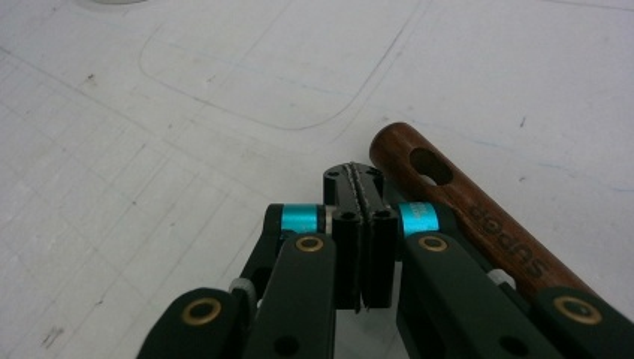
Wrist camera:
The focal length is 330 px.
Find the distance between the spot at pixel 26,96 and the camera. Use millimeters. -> 204 millimeters
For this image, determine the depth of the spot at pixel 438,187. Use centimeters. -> 8.2 centimeters
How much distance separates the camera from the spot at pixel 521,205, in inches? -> 3.8 inches
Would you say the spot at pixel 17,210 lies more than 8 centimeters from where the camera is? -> yes
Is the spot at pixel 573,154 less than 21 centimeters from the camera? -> yes
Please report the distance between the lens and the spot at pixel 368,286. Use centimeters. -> 7.6 centimeters
